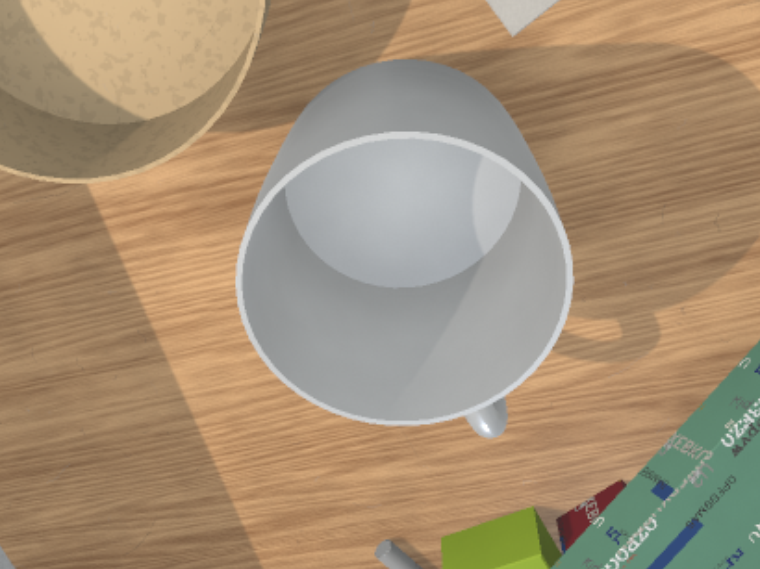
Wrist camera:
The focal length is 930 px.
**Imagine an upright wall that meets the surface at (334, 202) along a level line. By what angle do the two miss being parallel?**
90°

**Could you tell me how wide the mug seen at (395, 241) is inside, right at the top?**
9.4 centimetres

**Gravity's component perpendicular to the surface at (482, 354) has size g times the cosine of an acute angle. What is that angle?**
88°

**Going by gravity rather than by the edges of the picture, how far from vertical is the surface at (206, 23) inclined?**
90°

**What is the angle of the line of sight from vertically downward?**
29°

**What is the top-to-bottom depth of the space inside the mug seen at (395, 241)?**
7.9 centimetres

